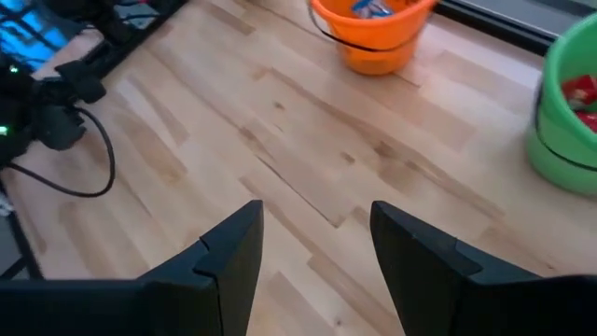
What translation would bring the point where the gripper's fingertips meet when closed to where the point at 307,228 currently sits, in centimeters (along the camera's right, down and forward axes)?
(0.3, 6.4, 29.4)

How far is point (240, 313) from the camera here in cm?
7.8

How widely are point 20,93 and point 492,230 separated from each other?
2.064 ft

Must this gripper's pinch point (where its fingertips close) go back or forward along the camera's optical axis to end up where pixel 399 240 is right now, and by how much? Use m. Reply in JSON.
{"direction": "back", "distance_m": 0.026}

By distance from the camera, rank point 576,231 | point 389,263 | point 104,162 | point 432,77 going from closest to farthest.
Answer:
point 389,263 → point 576,231 → point 432,77 → point 104,162

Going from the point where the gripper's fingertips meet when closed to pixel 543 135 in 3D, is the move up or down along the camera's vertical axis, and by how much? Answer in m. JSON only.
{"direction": "up", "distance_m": 0.047}

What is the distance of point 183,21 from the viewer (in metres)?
0.64

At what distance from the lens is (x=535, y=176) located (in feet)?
1.17

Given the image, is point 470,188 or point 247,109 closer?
point 470,188

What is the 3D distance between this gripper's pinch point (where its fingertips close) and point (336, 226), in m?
0.29

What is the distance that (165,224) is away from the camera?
458mm

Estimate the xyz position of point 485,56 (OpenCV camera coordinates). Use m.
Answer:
(0.270, -0.156, 0.432)

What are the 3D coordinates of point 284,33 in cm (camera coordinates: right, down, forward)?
(-2.3, -23.9, 54.9)

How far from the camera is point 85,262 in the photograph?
46.8 centimetres

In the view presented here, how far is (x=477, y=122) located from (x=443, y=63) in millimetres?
107

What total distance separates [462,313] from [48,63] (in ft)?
3.03

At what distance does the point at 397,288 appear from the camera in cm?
8.8

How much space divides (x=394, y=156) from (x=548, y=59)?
0.19 metres

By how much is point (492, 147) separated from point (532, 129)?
0.05m

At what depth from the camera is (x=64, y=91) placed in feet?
1.63

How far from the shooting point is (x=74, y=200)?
0.52 meters

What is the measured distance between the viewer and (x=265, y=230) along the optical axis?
416 millimetres

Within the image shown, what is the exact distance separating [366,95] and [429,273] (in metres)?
0.41

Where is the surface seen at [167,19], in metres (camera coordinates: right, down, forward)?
(-0.279, -0.316, 0.653)

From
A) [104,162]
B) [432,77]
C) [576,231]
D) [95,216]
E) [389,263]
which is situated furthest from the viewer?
[104,162]

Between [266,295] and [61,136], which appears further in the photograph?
[61,136]

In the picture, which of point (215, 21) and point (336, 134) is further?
point (215, 21)
